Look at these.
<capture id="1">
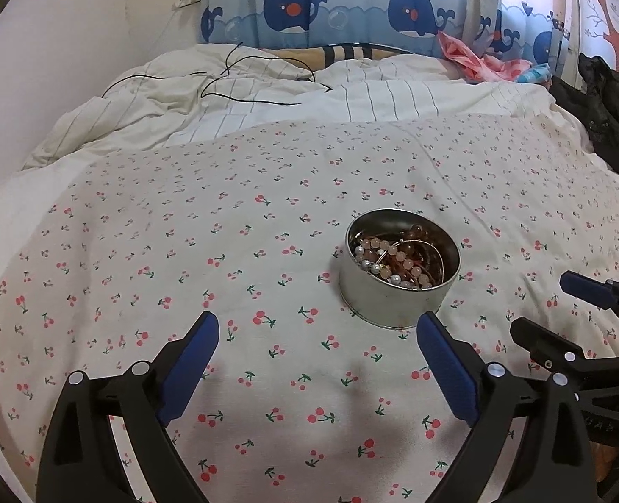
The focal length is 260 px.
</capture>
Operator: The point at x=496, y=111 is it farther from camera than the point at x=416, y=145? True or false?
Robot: true
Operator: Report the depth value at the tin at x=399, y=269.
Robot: About 7.7 inches.
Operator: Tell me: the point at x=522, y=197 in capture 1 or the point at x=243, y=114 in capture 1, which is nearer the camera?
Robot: The nearer one is the point at x=522, y=197 in capture 1.
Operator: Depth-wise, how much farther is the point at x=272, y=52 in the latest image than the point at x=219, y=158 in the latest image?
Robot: Estimated 11.7 inches.
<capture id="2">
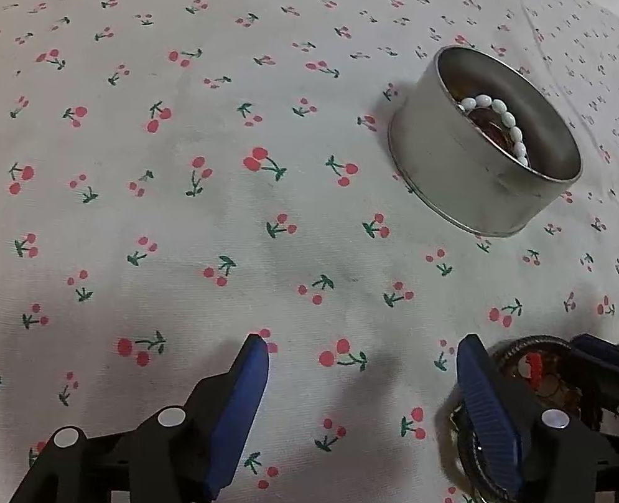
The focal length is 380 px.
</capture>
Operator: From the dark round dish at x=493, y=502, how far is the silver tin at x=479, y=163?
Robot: Close to 5.8 inches.
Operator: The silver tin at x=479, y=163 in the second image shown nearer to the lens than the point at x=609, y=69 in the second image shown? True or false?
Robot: true
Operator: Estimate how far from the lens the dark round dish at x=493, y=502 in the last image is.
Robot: Maybe 4.8 inches.
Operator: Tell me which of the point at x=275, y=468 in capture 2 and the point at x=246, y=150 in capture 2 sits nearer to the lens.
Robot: That's the point at x=275, y=468 in capture 2.
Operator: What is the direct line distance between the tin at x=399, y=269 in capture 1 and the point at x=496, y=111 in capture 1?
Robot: roughly 25.0 inches
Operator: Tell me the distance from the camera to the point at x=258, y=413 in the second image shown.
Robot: I'd say 5.1 inches.
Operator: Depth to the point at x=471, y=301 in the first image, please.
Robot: 7.6 inches, roughly.
